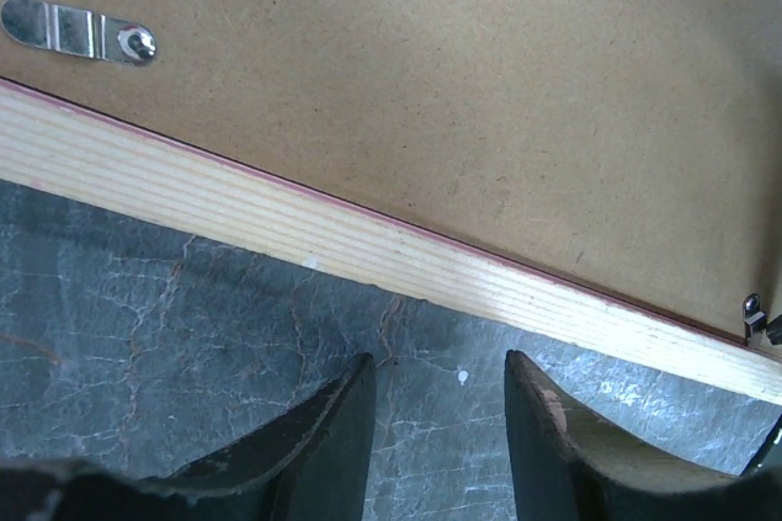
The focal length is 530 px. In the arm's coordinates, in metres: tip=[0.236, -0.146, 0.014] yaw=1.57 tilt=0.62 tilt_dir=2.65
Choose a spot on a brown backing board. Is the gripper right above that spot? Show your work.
Brown backing board: pixel (669, 147)
Going straight down, the gripper lands at: (427, 350)
Gap right in the picture: about 0.069 m
Gap up in the picture: about 0.057 m
Picture right, in the arm's axes = (cos(yaw), sin(yaw)) = (cos(1.57), sin(1.57)) = (0.001, 1.000)
Picture up, in the arm's axes = (-sin(yaw), cos(yaw)) = (-1.000, 0.001)
Move = gap right * picture right + gap up * picture up = 0.069 * (0.001, 1.000) + 0.057 * (-1.000, 0.001) = (-0.057, 0.069) m
Goal = tip + move = (0.236, -0.146) + (-0.057, 0.069) = (0.179, -0.077) m
Distance to move = sqrt((-0.057)^2 + 0.069^2) = 0.089 m
Lined up (within 0.02 m)? 0.089 >= 0.02, so no
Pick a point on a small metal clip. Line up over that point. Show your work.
Small metal clip: pixel (57, 27)
Going straight down, the gripper lands at: (427, 350)
Gap right in the picture: about -0.072 m
Gap up in the picture: about 0.082 m
Picture right, in the arm's axes = (cos(yaw), sin(yaw)) = (cos(1.57), sin(1.57)) = (0.001, 1.000)
Picture up, in the arm's axes = (-sin(yaw), cos(yaw)) = (-1.000, 0.001)
Move = gap right * picture right + gap up * picture up = -0.072 * (0.001, 1.000) + 0.082 * (-1.000, 0.001) = (-0.082, -0.072) m
Goal = tip + move = (0.236, -0.146) + (-0.082, -0.072) = (0.154, -0.218) m
Distance to move = sqrt((-0.082)^2 + (-0.072)^2) = 0.109 m
Lined up to begin with (within 0.02 m)? 0.109 >= 0.02, so no
